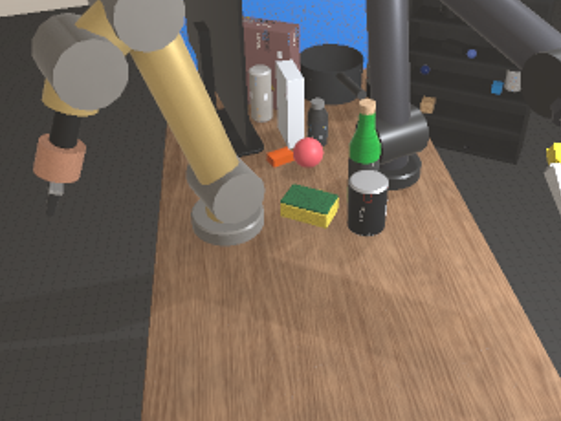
> So how far away from us is the sponge at [308, 205] in this picture?
The distance between the camera and the sponge at [308, 205] comes out to 125 cm.
> how far behind the surface at [213, 26], depth-wise, is the surface at [252, 132]?
The front-to-back separation from the surface at [213, 26] back to the surface at [252, 132] is 23 cm.
> In this picture, how far from the camera is the can at [367, 202]?
The z-distance from the camera to the can at [367, 202] is 118 cm.
> From the surface at [213, 26], how far is the can at [367, 202]?
The actual distance between the surface at [213, 26] and the can at [367, 202] is close to 48 cm.
> Quick check: how far is the surface at [351, 32] from the monitor at [217, 30]?
The distance from the surface at [351, 32] to the monitor at [217, 30] is 71 cm.
> Compare the depth of the surface at [226, 242] and the surface at [351, 32]. Which is farther?
In terms of distance to the camera, between the surface at [226, 242] and the surface at [351, 32] the larger belongs to the surface at [351, 32].
> How far into the scene is the monitor at [217, 30], counting from the camera?
Measured from the camera, the monitor at [217, 30] is 127 cm away.
> For this photo, is the surface at [325, 152] or the surface at [358, 151] closer to the camera?
Of the surface at [325, 152] and the surface at [358, 151], the one in front from the camera's view is the surface at [358, 151].
